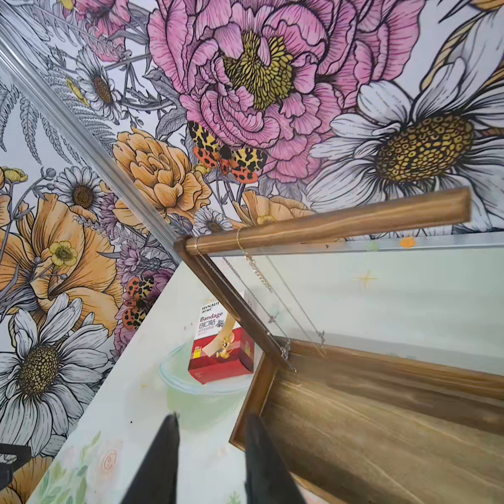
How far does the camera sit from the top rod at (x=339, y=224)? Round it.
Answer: 18cm.
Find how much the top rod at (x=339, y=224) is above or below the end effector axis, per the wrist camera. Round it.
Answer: Up 3cm.
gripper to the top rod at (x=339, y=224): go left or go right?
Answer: Right.
